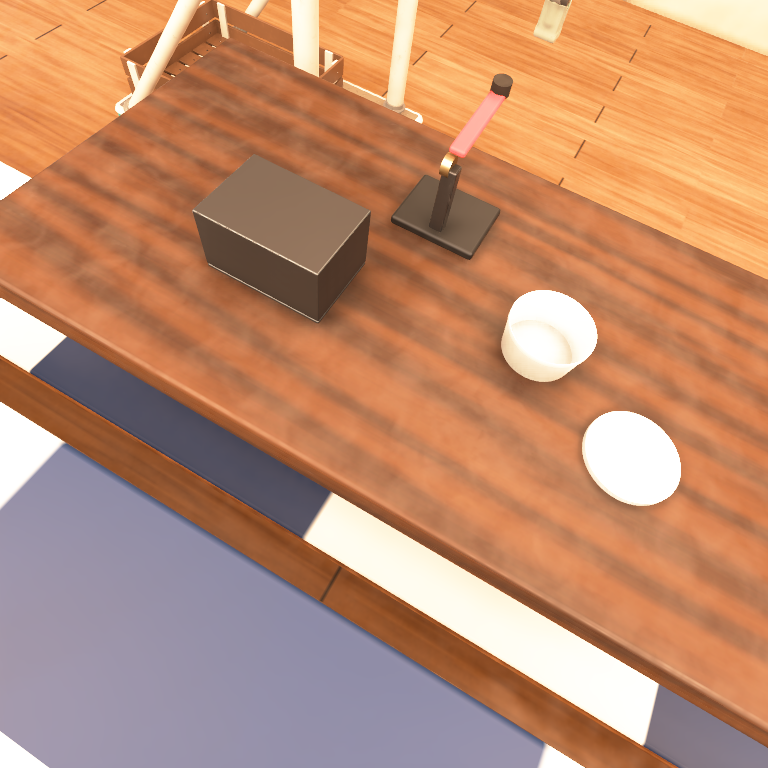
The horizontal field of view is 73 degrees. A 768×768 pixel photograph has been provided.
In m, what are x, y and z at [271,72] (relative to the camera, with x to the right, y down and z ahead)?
(-0.192, -0.532, 0.881)

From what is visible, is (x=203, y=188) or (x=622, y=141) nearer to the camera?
(x=203, y=188)

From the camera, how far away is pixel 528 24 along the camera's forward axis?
2543 millimetres

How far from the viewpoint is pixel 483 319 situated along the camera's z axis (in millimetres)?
681

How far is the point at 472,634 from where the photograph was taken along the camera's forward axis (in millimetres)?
804

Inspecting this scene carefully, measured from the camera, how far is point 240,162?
77.1 cm

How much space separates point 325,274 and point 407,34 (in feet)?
4.273

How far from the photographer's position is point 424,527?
1.788 ft

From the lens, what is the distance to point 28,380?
1398mm

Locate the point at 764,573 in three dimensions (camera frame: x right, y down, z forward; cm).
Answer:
(41.2, 20.5, 56.0)

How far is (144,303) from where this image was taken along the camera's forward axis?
0.637 m

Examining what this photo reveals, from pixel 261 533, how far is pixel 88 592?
81.2 cm

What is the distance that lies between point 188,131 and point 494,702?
128.2 centimetres

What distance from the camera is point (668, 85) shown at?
2419 mm

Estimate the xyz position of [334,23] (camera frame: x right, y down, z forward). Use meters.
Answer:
(-0.227, -1.652, 2.367)

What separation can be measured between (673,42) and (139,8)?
255.9cm

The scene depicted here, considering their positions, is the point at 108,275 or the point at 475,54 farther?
the point at 475,54

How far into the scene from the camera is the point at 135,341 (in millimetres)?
611

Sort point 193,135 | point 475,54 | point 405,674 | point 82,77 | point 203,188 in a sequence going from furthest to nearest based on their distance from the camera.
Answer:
point 475,54
point 82,77
point 193,135
point 203,188
point 405,674

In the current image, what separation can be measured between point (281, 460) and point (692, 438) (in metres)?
0.498

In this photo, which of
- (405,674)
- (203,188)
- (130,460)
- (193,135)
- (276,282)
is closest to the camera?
(405,674)

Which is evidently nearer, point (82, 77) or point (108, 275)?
point (108, 275)

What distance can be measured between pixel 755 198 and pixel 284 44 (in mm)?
1912
